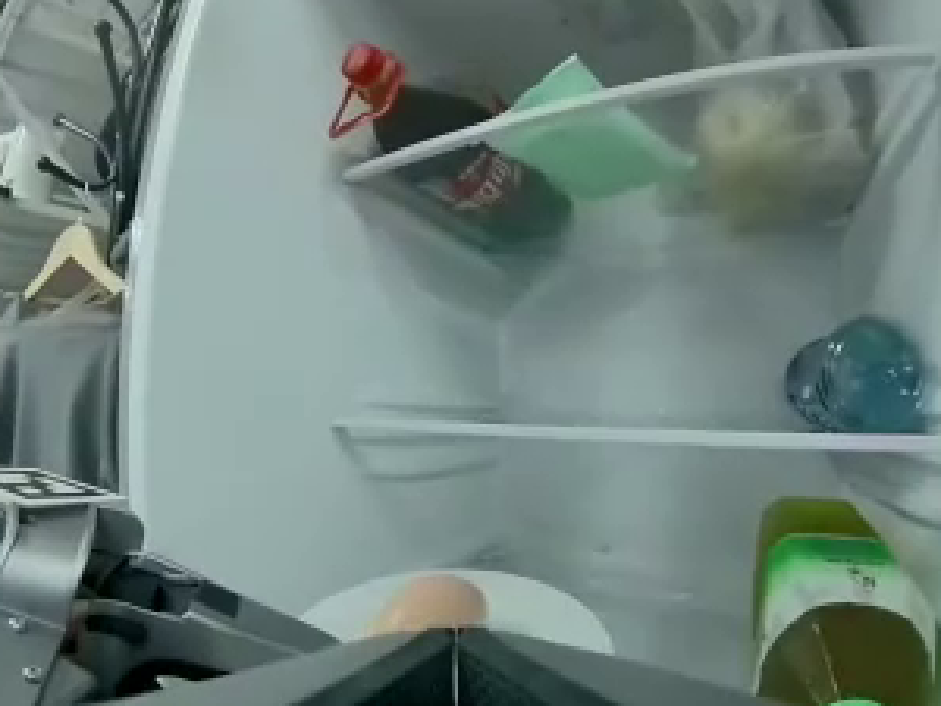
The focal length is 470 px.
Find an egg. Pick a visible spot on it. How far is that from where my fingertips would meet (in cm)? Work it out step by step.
Where the fingertips would meet: pixel (429, 634), depth ≈ 10.7 cm
Egg: pixel (431, 600), depth ≈ 19.9 cm
Ahead = object depth − fingertip depth = 19.9 − 10.7 = 9.2 cm
Right of the fingertips ≈ -0.5 cm
Down from the fingertips ≈ 3.0 cm
Distance = √(ahead² + right² + down²) = √(9.2² + (-0.5)² + 3.0²) = 9.7 cm
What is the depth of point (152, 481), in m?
0.241
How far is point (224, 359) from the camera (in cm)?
28.1
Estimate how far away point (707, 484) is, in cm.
47.0
